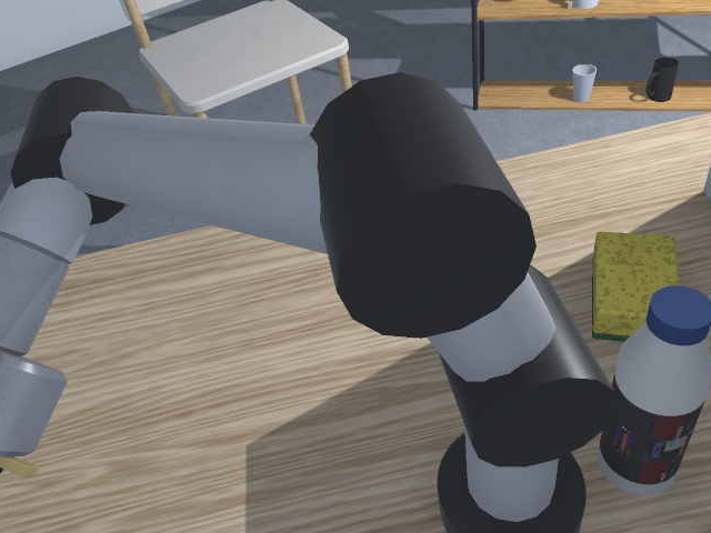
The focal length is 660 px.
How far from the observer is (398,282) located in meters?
0.221

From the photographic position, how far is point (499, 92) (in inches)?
86.00

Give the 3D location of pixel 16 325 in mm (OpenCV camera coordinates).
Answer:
(-201, 35, 389)

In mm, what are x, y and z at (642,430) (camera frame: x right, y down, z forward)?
(165, 94, 379)

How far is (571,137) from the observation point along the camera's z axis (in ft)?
6.454

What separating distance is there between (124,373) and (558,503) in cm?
36.2

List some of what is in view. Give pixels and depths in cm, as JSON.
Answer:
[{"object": "bottle", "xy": [658, 392], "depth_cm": 35.3}, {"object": "sponge", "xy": [628, 280], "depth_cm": 51.4}]

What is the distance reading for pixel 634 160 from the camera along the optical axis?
2.202 feet

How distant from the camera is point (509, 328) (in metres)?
0.268

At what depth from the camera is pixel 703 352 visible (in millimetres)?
345

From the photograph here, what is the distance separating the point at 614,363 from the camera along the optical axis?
500mm

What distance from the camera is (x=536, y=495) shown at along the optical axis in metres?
0.371

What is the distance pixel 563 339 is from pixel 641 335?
85 mm

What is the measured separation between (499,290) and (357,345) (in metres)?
0.323

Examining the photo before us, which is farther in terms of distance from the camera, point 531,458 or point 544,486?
point 544,486
